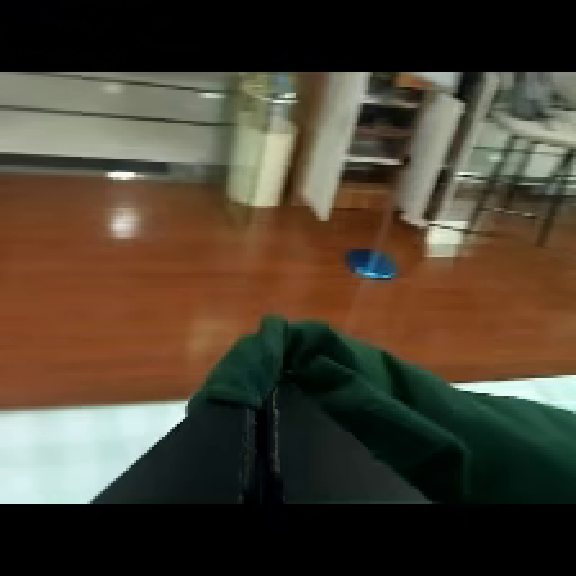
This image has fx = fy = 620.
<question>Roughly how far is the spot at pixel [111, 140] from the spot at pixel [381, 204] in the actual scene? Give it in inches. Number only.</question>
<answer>46.9</answer>
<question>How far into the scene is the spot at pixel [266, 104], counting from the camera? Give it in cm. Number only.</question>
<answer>227.3</answer>
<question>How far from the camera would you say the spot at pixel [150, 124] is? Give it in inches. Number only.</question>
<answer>97.2</answer>
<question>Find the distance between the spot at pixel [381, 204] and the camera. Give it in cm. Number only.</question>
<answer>277.0</answer>
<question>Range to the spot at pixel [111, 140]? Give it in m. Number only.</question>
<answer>2.453</answer>
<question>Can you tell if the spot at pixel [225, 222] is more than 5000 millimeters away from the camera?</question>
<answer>No</answer>
